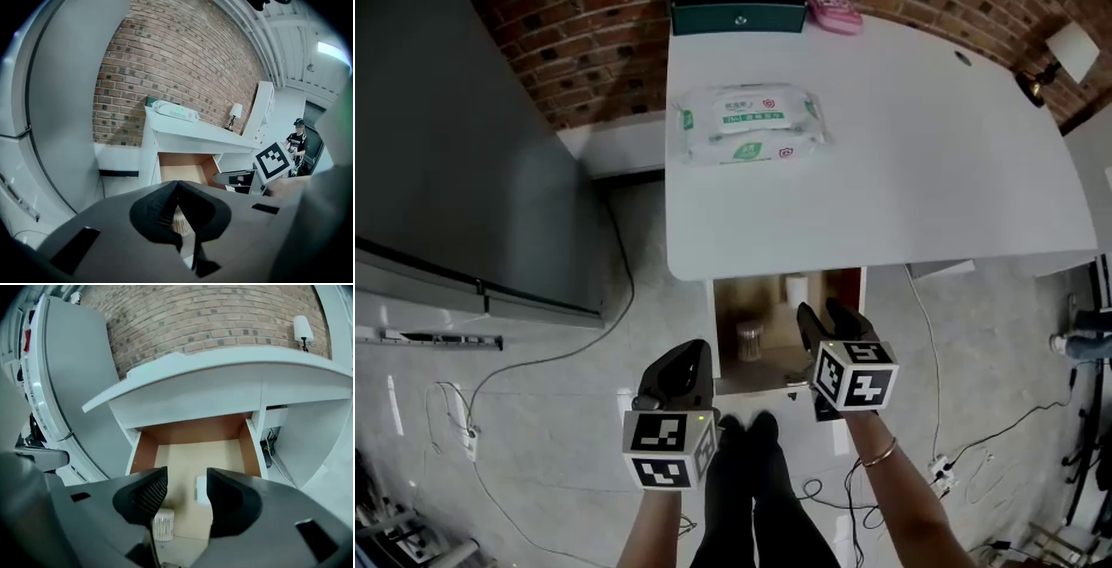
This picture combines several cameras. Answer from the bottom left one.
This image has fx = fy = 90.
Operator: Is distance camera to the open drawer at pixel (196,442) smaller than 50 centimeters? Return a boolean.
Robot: true
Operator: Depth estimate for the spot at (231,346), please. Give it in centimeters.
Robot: 44.5 centimeters
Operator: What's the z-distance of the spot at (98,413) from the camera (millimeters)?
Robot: 517 millimeters
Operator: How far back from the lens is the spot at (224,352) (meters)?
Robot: 0.065 meters
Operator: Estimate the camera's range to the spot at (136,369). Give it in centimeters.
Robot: 23.9 centimeters
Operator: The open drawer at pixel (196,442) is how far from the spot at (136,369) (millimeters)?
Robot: 289 millimeters
